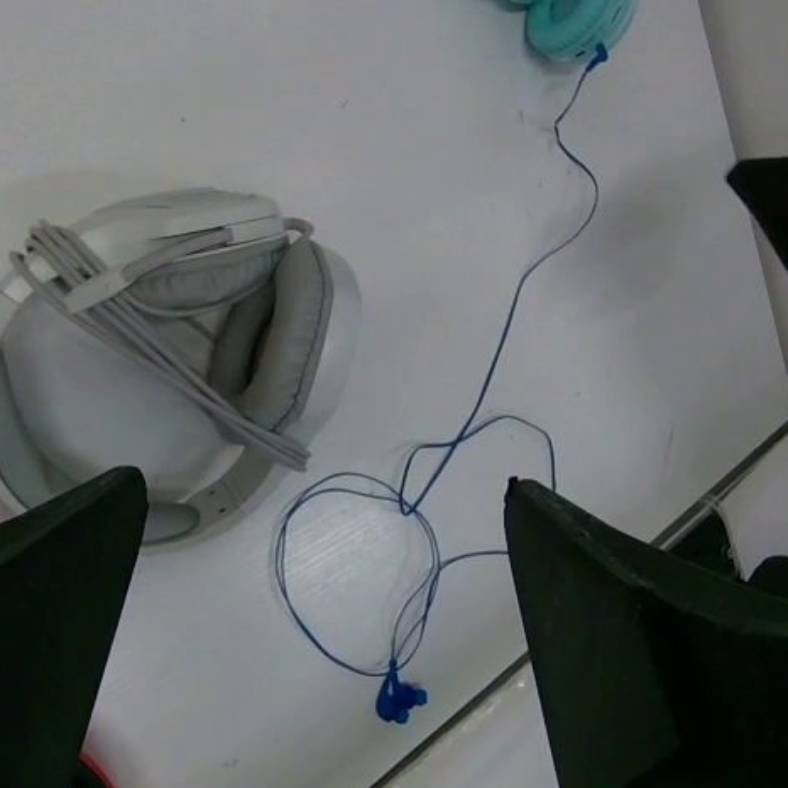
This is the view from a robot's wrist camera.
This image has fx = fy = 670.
Operator: How far must the jaws travel forward to reach the level of the headphones near x=203, y=339, in metres? Return JSON.
Robot: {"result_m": 0.205}
Operator: To get my fingers lined up with the headphones near x=203, y=339, which way and how far do I move sideways, in metres? Return JSON. Count right as positive.
Robot: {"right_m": -0.083}
